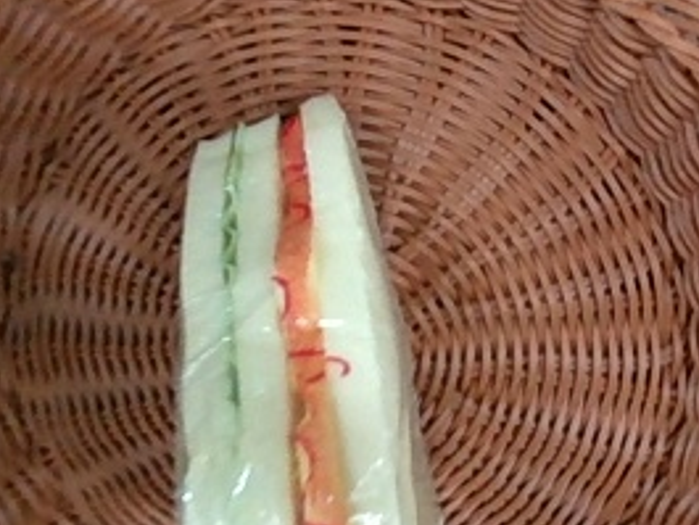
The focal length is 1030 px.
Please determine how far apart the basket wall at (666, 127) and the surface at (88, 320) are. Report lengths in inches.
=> 7.5 in
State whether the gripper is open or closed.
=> No gripper is visible.
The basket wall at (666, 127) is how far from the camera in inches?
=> 11.2 in
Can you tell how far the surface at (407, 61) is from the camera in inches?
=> 12.2 in
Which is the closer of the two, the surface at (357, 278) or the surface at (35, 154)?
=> The surface at (357, 278)
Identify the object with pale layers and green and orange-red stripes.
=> It looks like a sandwich wrapped in clear plastic.
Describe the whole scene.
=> A sandwich in clear plastic wrap lies in a brown woven basket, running off the bottom edge of the photo. It has pale white layers with a thin green filling and a thicker orange-red filling between them. The basket's weave fills the rest of the view.
